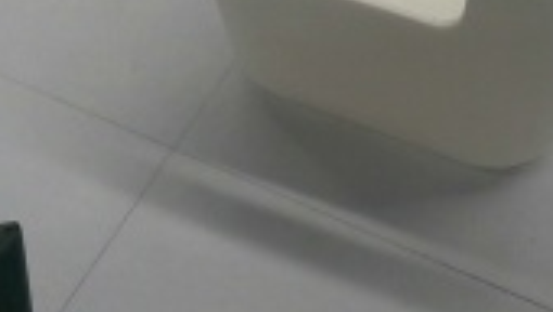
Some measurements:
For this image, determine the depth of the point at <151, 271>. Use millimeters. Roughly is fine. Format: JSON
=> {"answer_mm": 174}
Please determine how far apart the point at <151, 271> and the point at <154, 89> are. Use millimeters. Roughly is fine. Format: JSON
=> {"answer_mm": 55}
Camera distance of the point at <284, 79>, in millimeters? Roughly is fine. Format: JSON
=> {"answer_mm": 179}
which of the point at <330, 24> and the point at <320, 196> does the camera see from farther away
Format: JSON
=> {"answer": "point at <320, 196>"}
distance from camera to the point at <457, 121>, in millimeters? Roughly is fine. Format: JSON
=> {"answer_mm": 158}
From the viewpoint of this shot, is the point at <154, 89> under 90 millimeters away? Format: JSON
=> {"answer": false}
